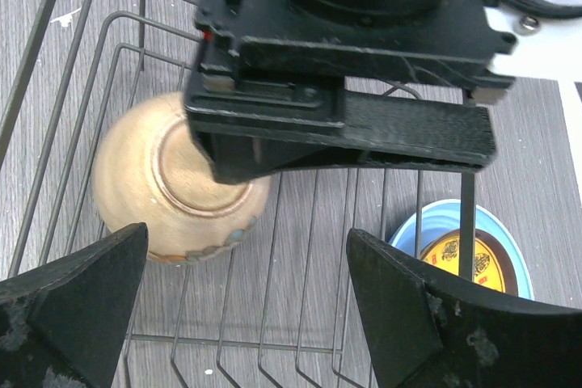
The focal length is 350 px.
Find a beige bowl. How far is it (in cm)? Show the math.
Pixel: (157, 189)
Endpoints: (110, 129), (233, 245)
Size in the image = sqrt((233 - 110)^2 + (245 - 129)^2) = 169 px
Physical size: about 9.2 cm
Depth = focal length * physical size / size in the image = 350 * 9.2 / 169 = 19.1 cm
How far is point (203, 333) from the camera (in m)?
0.257
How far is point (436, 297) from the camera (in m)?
0.078
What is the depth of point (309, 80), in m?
0.112
